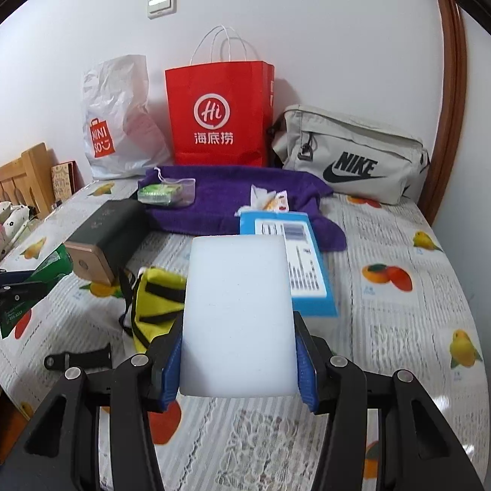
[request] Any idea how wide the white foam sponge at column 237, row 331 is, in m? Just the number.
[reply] 0.048
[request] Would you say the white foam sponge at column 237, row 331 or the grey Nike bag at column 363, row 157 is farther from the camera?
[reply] grey Nike bag
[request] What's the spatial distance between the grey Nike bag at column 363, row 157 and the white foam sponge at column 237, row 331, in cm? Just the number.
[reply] 47.2
